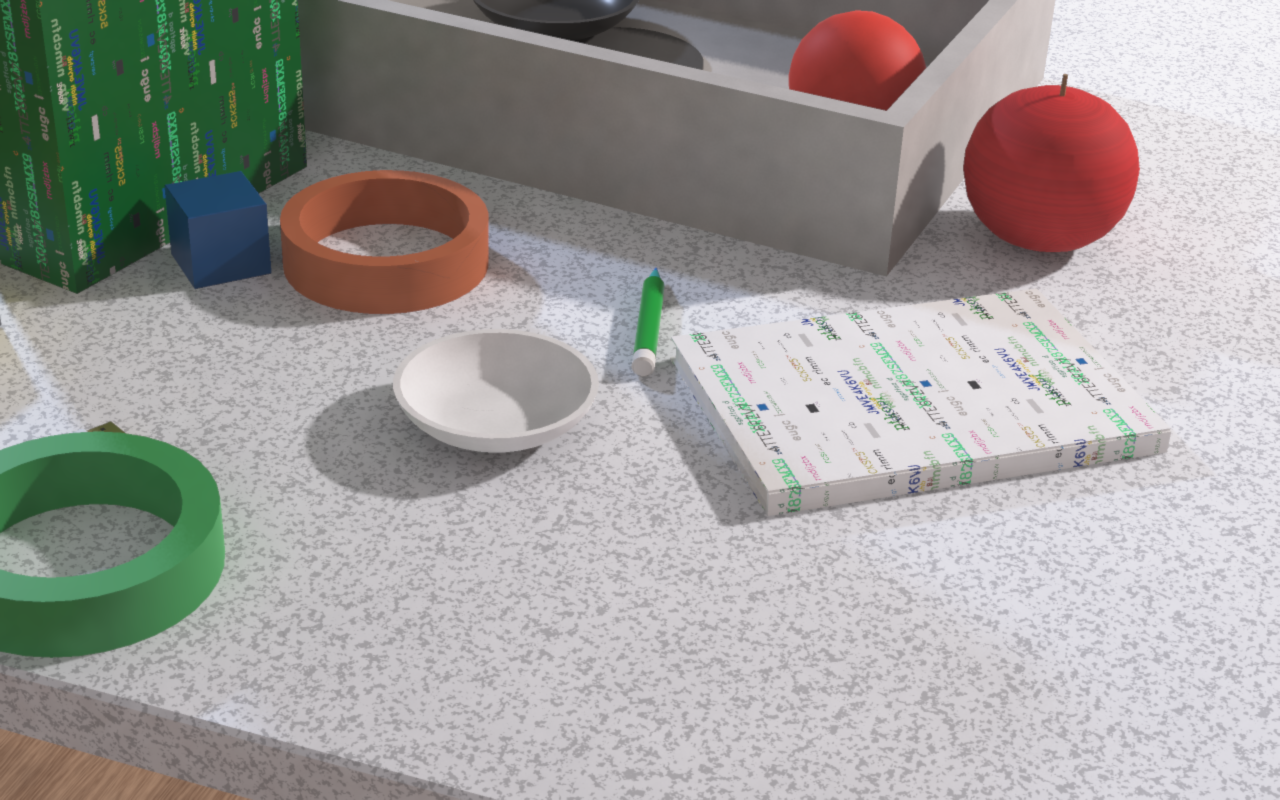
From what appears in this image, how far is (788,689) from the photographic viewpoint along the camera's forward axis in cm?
68.7

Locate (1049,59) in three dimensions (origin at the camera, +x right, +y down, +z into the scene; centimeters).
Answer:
(23.3, -19.4, 115.5)

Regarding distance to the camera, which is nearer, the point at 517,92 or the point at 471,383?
the point at 471,383

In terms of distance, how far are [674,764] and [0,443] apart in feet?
1.025

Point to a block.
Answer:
(218, 229)

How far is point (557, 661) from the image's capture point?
695 millimetres

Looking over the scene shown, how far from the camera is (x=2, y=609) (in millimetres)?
678

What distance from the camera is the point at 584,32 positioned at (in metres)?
1.113

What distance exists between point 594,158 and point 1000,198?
0.634 feet

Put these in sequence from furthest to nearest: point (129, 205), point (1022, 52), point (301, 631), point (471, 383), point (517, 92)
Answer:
point (1022, 52) > point (517, 92) > point (129, 205) > point (471, 383) > point (301, 631)

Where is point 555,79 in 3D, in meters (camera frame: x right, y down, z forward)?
(-0.040, -0.152, 0.960)

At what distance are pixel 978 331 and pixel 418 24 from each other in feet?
1.029

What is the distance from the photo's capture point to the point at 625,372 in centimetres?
85.4

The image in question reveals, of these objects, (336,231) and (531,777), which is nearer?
(531,777)

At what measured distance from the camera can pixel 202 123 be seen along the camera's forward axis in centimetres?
92.8

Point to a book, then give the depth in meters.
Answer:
(912, 400), 0.823 meters

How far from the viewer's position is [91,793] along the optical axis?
1.957 metres

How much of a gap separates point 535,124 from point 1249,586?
41.2cm

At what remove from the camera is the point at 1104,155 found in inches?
35.95
